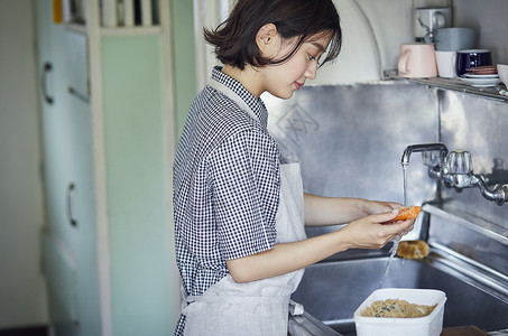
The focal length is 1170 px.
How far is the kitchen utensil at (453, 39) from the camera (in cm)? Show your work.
Edges: (435, 39), (477, 39)
Real size ≈ 11.3 cm
Size in the image = 477 − 435 = 42 px
Depth = focal length × real size ÷ size in the image = 1170 × 11.3 ÷ 42 = 314.8 cm
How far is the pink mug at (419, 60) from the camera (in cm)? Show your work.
Edges: (397, 62), (436, 62)
Real size ≈ 10.6 cm
Size in the image = 436 − 397 = 39 px
Depth = focal length × real size ÷ size in the image = 1170 × 10.6 ÷ 39 = 318.0 cm
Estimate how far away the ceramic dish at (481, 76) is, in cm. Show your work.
Edges: (463, 75), (499, 76)
Real size ≈ 8.8 cm
Size in the image = √((499 − 463)² + (76 − 75)²) = 36 px
Depth = focal length × real size ÷ size in the image = 1170 × 8.8 ÷ 36 = 286.0 cm
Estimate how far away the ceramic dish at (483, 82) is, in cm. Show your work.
Edges: (463, 82), (501, 82)
Real size ≈ 9.4 cm
Size in the image = 501 − 463 = 38 px
Depth = focal length × real size ÷ size in the image = 1170 × 9.4 ÷ 38 = 289.4 cm
